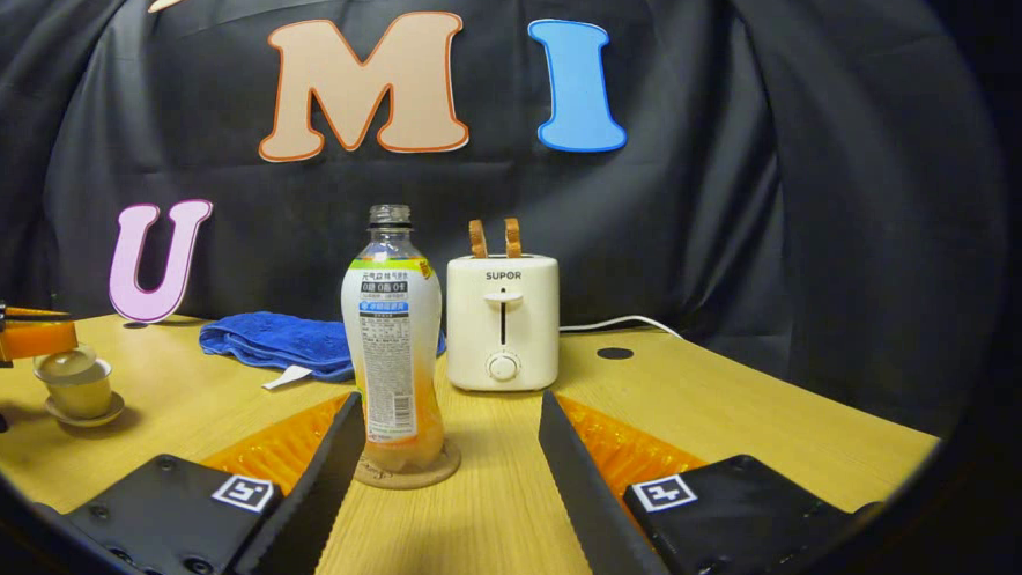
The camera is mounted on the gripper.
Look at the small round wooden coaster at x=378, y=477. Is the toaster at x=501, y=303 farther from the camera than that, or closer?
(a) closer
(b) farther
Answer: (b) farther
The bottle at x=389, y=292 won't move. To reach it, does the small round wooden coaster at x=378, y=477 go up or down in the image?
(a) up
(b) down
Answer: (a) up
With respect to the toaster at x=501, y=303, where is the bottle at x=389, y=292 in depth from the camera: closer or farther?
(a) closer
(b) farther
Answer: (a) closer
